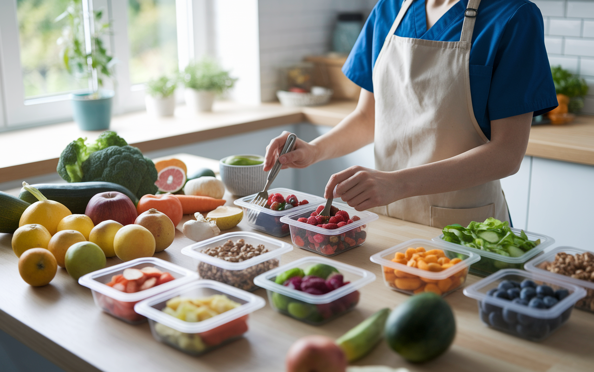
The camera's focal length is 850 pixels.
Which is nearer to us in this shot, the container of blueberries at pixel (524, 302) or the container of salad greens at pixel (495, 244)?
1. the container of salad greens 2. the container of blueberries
2

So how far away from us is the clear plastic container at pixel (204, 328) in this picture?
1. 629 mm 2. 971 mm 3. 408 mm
2

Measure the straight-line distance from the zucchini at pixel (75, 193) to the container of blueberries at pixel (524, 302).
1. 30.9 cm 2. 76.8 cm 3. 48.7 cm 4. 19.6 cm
2

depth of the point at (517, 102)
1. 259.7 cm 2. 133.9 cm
2

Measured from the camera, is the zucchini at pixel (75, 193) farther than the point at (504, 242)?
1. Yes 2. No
1

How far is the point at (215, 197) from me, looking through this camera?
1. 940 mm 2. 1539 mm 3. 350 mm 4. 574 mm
2

